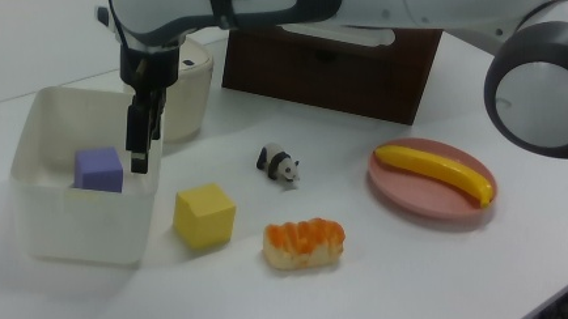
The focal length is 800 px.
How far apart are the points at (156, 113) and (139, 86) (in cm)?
4.5
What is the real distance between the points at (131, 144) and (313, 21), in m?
0.338
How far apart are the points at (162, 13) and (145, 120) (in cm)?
20.8
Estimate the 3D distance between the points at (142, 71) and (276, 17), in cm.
27.8
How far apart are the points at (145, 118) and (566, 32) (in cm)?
50.0
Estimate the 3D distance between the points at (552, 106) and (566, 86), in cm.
1.6
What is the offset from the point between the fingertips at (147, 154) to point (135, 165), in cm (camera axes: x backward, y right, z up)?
5.6, -1.3, -1.1
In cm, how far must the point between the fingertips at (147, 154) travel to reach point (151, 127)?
7.7
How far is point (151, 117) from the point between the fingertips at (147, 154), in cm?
8.1
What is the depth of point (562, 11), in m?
0.607
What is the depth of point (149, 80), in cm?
97.2
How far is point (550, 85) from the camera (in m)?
0.566
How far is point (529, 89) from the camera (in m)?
0.576
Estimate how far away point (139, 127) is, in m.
0.968
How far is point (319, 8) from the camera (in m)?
0.699
